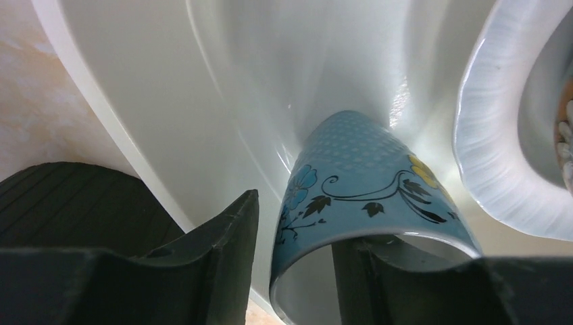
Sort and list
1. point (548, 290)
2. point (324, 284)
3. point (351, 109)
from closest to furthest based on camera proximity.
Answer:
point (548, 290), point (324, 284), point (351, 109)

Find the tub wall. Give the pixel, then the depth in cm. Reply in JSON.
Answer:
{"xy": [169, 101], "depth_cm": 12.7}

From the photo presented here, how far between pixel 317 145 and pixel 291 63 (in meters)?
0.050

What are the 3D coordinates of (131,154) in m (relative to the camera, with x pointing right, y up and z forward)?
(-0.060, 0.003, 0.108)

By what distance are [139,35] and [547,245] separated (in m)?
0.268

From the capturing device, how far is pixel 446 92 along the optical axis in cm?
16.6

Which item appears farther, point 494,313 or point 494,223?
point 494,223

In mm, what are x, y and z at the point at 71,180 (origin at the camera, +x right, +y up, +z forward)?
(-152, -12, 199)

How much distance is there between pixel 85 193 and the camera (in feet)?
0.637

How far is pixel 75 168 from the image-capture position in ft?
0.688

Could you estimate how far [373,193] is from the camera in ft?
0.328

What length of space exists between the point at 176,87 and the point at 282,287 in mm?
100

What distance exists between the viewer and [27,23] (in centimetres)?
15.8

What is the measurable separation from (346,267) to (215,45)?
0.414 feet

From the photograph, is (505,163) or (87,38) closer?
(87,38)

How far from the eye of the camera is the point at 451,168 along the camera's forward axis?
20.0 cm

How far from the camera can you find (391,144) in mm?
132

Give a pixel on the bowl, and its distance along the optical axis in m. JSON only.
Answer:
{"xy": [493, 135], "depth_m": 0.140}

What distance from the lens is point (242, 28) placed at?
0.498ft
